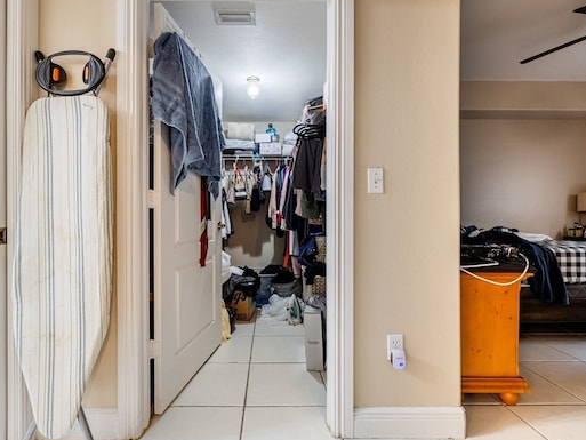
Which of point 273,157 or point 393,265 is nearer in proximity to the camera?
point 393,265

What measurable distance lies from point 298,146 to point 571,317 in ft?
8.84

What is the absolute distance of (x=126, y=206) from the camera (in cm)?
139

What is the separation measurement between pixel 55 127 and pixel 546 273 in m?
2.91

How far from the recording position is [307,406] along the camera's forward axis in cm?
171

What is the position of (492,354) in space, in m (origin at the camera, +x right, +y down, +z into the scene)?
(1.03, 0.70, 1.78)

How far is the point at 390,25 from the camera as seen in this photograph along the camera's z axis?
149 centimetres

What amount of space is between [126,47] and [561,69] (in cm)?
425

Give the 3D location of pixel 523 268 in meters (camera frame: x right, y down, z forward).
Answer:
(1.17, 0.24, 1.75)

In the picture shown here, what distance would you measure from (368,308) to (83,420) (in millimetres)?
1292

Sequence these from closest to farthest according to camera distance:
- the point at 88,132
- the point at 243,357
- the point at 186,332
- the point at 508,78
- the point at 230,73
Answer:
the point at 88,132 → the point at 186,332 → the point at 243,357 → the point at 230,73 → the point at 508,78

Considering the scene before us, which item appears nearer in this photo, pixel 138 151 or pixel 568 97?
pixel 138 151

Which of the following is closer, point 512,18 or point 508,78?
point 512,18

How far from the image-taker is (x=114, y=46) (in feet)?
4.50

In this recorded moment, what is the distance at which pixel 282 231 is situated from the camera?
3994 millimetres

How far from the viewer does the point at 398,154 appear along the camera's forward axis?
4.94 ft

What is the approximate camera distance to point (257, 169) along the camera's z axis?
156 inches

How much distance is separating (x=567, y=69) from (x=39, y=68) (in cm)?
465

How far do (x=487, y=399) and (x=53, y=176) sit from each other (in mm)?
2441

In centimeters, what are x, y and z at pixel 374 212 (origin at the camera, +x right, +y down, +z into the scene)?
(36, -4, 149)

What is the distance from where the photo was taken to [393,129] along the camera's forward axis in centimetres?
150

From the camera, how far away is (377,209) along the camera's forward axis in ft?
4.91

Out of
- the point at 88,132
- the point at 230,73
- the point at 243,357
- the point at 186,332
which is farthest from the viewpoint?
the point at 230,73
